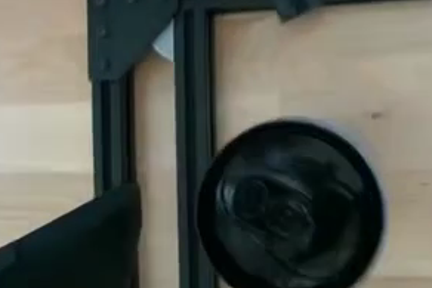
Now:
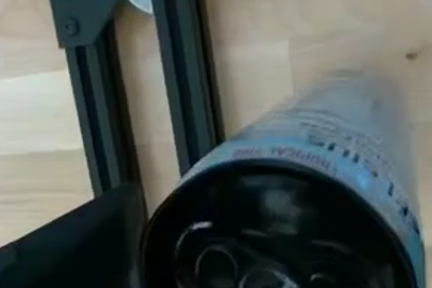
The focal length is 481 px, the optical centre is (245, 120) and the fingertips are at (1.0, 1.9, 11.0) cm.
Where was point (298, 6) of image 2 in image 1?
[290, 69]
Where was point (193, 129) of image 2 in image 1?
[193, 160]
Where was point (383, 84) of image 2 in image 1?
[353, 136]
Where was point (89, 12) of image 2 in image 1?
[120, 54]
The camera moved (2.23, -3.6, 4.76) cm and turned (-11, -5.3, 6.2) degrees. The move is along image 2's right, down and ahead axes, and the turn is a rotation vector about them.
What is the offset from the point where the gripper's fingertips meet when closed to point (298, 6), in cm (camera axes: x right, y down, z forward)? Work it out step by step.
Match in image 1: (290, 69)
Lens distortion: small
With the camera's turn undone = (290, 69) rotated by (11, 5.3, -6.2) degrees = (327, -36)
Shift in y = -36 - 6 = -42 px
Pixels from centre = -36 - 120 = -156 px
Depth = (focal length * move down - pixels from centre * move ahead) / shift = (481 * (-3.6) - (-156) * 4.76) / (-42) = (-1731.6 - (-742.56)) / (-42) = -989.04 / (-42) = 23.5 cm
Right of the camera = (x - centre x) * depth / focal length = (298 - 245) * 23.5 / 481 = 2.6 cm
Down from the camera = (y - centre y) * depth / focal length = (6 - 120) * 23.5 / 481 = -5.6 cm
Offset = (right, down, depth) - fingertips = (2.6, -5.6, 23.5) - (1.0, 1.9, 11.0) = (1.6, -7.5, 12.5) cm
Would the fingertips close on that exact spot? no
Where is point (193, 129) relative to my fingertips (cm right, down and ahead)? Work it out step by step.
Match in image 1: (193, 160)
Lens distortion: small
With the camera's turn undone = (193, 160) rotated by (11, 5.3, -6.2) degrees = (237, 70)
Shift in y = 70 - 129 = -59 px
Pixels from centre = 70 - 120 = -50 px
Depth = (focal length * move down - pixels from centre * move ahead) / shift = (481 * (-3.6) - (-50) * 4.76) / (-59) = (-1731.6 - (-238)) / (-59) = -1493.6 / (-59) = 25.3 cm
Right of the camera = (x - centre x) * depth / focal length = (193 - 245) * 25.3 / 481 = -2.7 cm
Down from the camera = (y - centre y) * depth / focal length = (129 - 120) * 25.3 / 481 = 0.5 cm
Offset = (right, down, depth) - fingertips = (-2.7, 0.5, 25.3) - (1.0, 1.9, 11.0) = (-3.7, -1.4, 14.3) cm
Would the fingertips close on that exact spot? no
